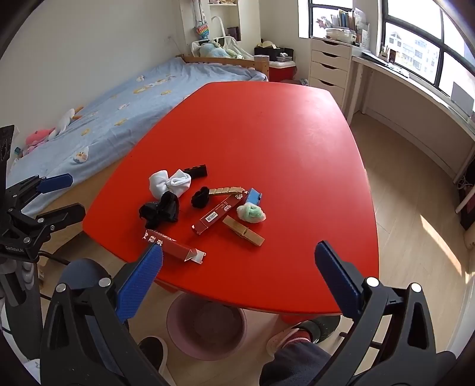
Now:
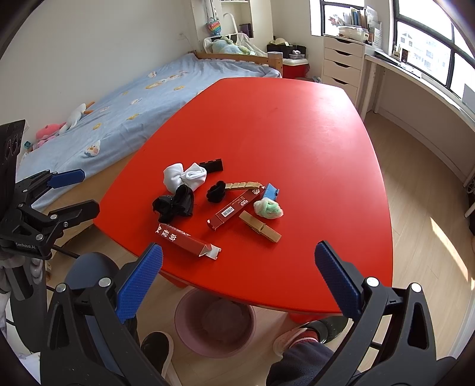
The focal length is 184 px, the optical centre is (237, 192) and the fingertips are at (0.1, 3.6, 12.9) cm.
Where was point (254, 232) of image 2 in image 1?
[238, 236]
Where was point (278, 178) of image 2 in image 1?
[263, 182]
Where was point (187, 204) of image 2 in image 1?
[172, 210]
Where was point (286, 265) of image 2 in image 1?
[270, 268]
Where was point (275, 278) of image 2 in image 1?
[259, 280]
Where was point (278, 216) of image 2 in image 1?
[261, 220]
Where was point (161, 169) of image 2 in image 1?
[147, 176]
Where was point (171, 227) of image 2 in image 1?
[157, 233]
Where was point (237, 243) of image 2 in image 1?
[221, 247]
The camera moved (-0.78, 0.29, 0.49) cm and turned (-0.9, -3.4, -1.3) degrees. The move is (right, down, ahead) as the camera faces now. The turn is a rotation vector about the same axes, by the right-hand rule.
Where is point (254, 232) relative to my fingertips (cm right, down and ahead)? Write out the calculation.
Same point in image 1: (238, 236)
Lens distortion: small
Corrected for the turn = (238, 236) rotated by (0.9, 3.4, 1.3) degrees = (248, 233)
Disparity in x = 248 - 254 = -6 px, too small to triangulate
Depth by eye ~ 23.2 cm
Right of the camera ~ 2.3 cm
Down from the camera ~ 5.1 cm
Offset = (right, down, depth) - fingertips = (2.3, 5.1, 23.2) - (0.1, 3.6, 12.9) = (2.2, 1.5, 10.3) cm
If I closed now, would that point be between the fingertips? no
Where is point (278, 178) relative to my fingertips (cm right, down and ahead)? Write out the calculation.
Same point in image 1: (263, 182)
Lens distortion: small
Corrected for the turn = (263, 182) rotated by (0.9, 3.4, 1.3) degrees = (275, 180)
Disparity in x = 275 - 278 = -3 px, too small to triangulate
Depth by eye ~ 28.6 cm
Right of the camera ~ 6.6 cm
Down from the camera ~ -2.3 cm
Offset = (right, down, depth) - fingertips = (6.6, -2.3, 28.6) - (0.1, 3.6, 12.9) = (6.5, -5.9, 15.7) cm
If I closed now, would that point be between the fingertips? no
